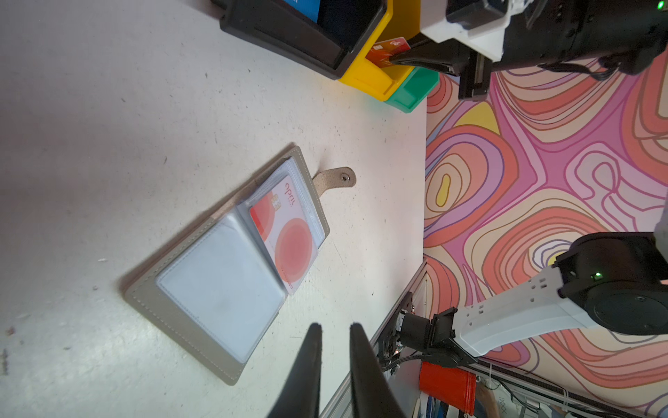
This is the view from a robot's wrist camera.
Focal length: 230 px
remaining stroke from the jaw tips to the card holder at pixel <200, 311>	4.5 cm.
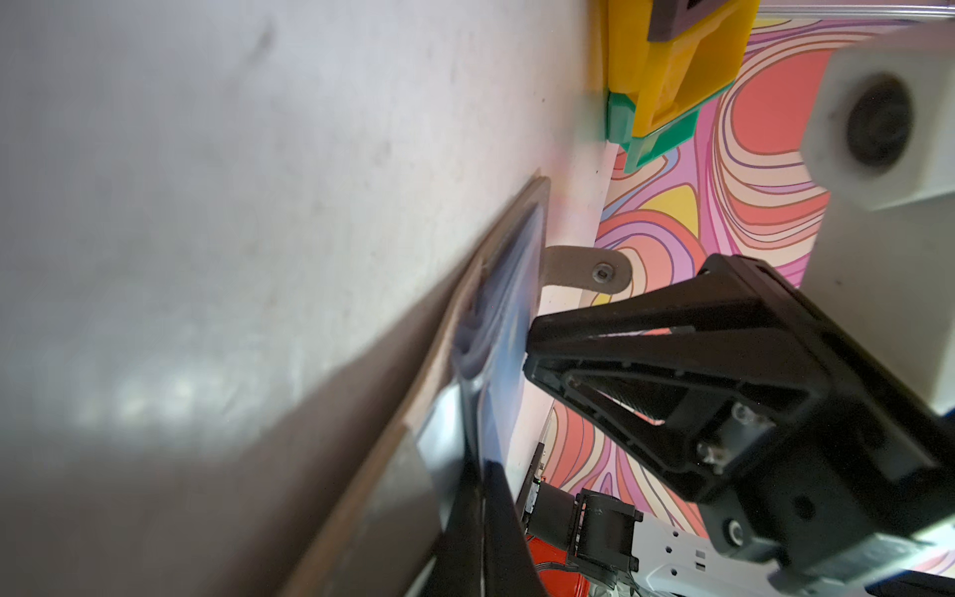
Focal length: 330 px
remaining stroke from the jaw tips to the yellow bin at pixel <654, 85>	13.5 cm.
